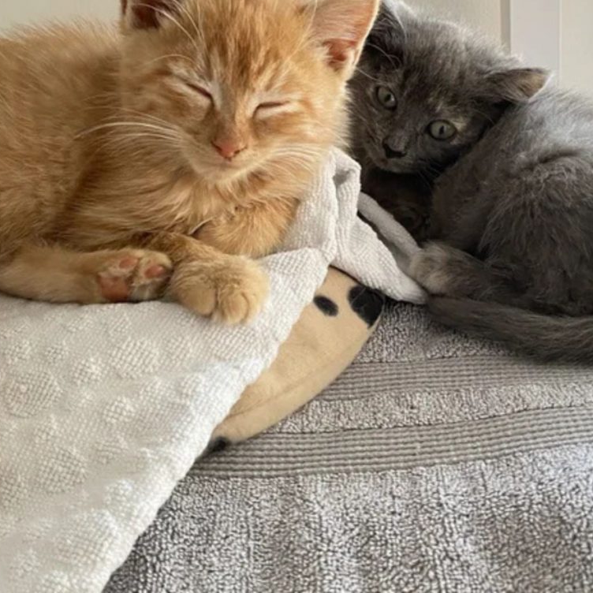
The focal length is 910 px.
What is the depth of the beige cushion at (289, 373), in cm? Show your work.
Endpoints: (337, 269), (209, 447)
Real size ≈ 7.6 cm
Apparent size = √((337 - 209)² + (447 - 269)²) = 219 px
Depth = focal length × real size / apparent size = 910 × 7.6 / 219 = 31.6 cm
